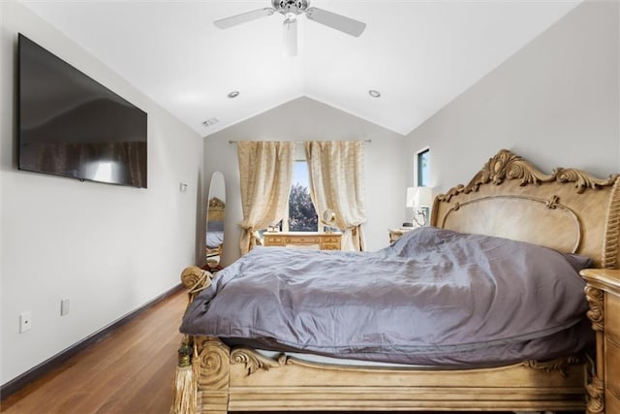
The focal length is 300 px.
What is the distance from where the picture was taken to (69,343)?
7.00ft

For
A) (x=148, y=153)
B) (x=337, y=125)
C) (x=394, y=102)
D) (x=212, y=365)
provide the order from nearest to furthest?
(x=212, y=365), (x=148, y=153), (x=394, y=102), (x=337, y=125)

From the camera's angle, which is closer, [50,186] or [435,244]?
[50,186]

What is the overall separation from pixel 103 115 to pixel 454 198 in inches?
125

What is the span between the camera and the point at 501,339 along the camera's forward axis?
1.32 m

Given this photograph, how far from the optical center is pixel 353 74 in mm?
3576

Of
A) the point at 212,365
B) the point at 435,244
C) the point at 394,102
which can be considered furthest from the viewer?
the point at 394,102

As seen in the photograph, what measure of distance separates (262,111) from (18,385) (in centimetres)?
421

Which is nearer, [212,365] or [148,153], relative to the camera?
[212,365]

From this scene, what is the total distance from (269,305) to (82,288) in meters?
1.77

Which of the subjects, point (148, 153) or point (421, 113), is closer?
point (148, 153)

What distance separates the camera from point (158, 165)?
343 centimetres

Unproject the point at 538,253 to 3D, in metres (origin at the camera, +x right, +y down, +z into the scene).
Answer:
(1.17, 0.24, 1.54)

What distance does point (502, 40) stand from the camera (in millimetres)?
2225

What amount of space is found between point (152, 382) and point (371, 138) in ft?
13.9

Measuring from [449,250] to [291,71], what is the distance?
2994 mm

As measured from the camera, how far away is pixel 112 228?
2.60 metres

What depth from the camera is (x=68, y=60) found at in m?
2.13

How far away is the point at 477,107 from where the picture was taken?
110 inches

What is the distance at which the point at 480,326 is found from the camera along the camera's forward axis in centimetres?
133

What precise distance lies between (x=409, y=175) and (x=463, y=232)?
2066mm

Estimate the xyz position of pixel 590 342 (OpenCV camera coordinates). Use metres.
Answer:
(1.26, 0.61, 1.35)

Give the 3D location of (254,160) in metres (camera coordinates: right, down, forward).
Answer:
(-0.89, -0.74, 4.80)
